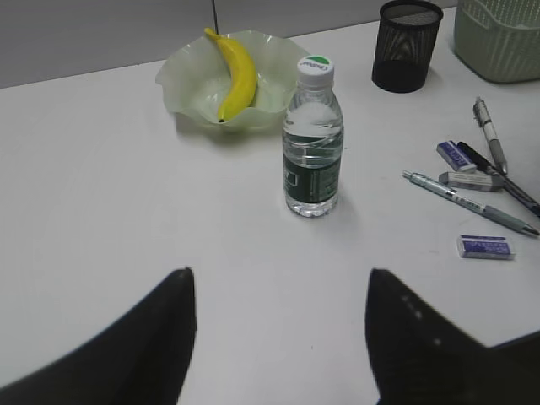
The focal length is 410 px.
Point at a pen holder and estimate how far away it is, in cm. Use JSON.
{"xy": [407, 44], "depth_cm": 55.3}
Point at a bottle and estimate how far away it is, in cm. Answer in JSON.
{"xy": [312, 143], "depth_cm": 37.6}
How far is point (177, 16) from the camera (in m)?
0.653
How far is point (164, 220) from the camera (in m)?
0.457
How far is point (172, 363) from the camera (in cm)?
9.9
